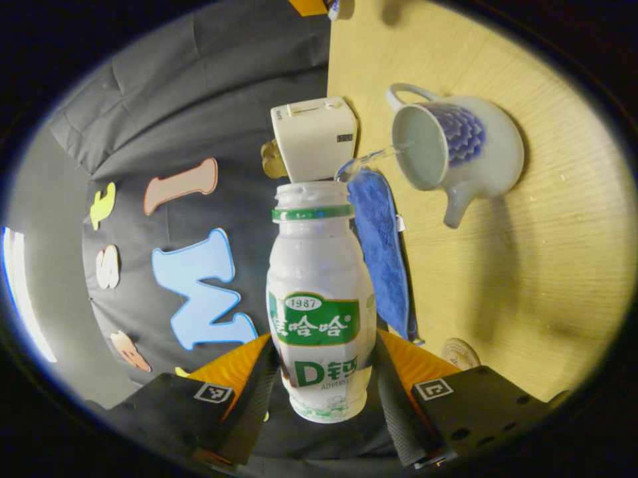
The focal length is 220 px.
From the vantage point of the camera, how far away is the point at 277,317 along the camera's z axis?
9.2cm

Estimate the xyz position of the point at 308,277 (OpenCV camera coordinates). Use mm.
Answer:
(-5, 19, 88)

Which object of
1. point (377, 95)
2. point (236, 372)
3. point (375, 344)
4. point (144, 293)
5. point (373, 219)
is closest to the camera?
point (236, 372)

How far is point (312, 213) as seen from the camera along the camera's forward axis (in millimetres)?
90

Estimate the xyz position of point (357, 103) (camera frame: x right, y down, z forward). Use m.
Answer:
(0.077, -0.315, 0.346)

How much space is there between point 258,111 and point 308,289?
2.661ft

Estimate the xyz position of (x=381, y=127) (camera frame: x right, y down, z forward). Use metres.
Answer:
(0.103, -0.211, 0.296)

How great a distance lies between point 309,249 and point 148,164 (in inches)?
39.90

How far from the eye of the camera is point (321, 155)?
437 millimetres

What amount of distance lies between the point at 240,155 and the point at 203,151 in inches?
7.05

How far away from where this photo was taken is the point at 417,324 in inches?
13.60

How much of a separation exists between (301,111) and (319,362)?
46.0 centimetres

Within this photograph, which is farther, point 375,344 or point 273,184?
point 273,184

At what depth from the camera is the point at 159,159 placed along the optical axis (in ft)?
2.139

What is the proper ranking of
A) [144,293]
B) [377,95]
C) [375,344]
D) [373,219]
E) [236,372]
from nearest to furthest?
[236,372] → [375,344] → [377,95] → [373,219] → [144,293]

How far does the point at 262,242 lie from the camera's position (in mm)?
560

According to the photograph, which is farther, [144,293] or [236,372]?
[144,293]

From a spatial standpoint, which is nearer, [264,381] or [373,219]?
[264,381]

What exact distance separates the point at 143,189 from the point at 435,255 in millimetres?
1007

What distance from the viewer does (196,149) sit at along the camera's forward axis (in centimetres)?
63.8

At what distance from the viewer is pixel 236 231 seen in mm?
567

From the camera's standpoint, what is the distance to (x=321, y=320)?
8.7 centimetres

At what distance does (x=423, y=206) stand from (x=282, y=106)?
1.215 feet
